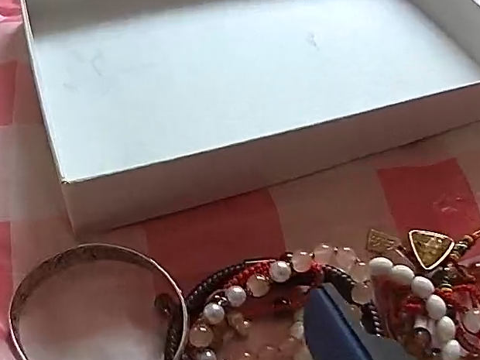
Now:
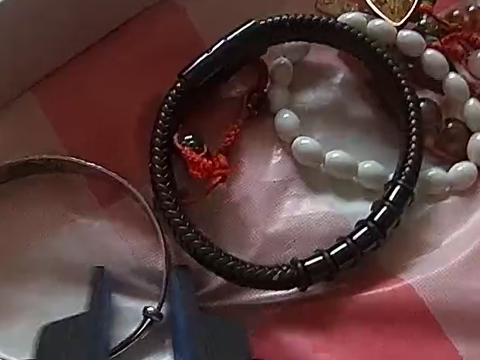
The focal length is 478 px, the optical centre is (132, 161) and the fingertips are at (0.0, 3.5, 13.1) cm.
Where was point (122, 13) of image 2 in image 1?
[227, 191]
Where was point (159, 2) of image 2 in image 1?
[256, 190]
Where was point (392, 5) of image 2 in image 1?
[428, 249]
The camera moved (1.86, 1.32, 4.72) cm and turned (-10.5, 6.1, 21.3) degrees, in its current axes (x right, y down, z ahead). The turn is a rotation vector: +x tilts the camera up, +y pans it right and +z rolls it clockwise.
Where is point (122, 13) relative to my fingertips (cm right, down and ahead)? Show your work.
In image 1: (227, 191)
Lens distortion: small
Corrected for the turn = (227, 191) rotated by (10.5, -6.1, -21.3) degrees = (165, 78)
Shift in y = 78 - 13 = 65 px
Pixels from centre = 78 - 161 = -83 px
Depth = (focal length × move down - pixels from centre × move ahead) / shift = (478 × 1.32 - (-83) × 4.72) / 65 = (630.96 - (-391.76)) / 65 = 1022.72 / 65 = 15.7 cm
Right of the camera = (x - centre x) × depth / focal length = (122 - 132) × 15.7 / 478 = -0.3 cm
Down from the camera = (y - centre y) × depth / focal length = (13 - 161) × 15.7 / 478 = -4.9 cm
From the fingertips = (right, down, depth) - fingertips = (-0.3, -4.9, 15.7) - (0.0, 3.5, 13.1) = (-0.3, -8.4, 2.6) cm
Would the fingertips close on that exact spot? no
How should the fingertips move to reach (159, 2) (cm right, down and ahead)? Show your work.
In image 1: (256, 190)
Lens distortion: small
Corrected for the turn = (256, 190) rotated by (10.5, -6.1, -21.3) degrees = (191, 67)
Shift in y = 67 - 2 = 65 px
Pixels from centre = 67 - 161 = -94 px
Depth = (focal length × move down - pixels from centre × move ahead) / shift = (478 × 1.32 - (-94) × 4.72) / 65 = (630.96 - (-443.68)) / 65 = 1074.64 / 65 = 16.5 cm
Right of the camera ≈ 1.0 cm
Down from the camera ≈ -5.8 cm
From the fingertips = (right, down, depth) - fingertips = (1.0, -5.8, 16.5) - (0.0, 3.5, 13.1) = (1.0, -9.3, 3.4) cm
Would the fingertips close on that exact spot? no
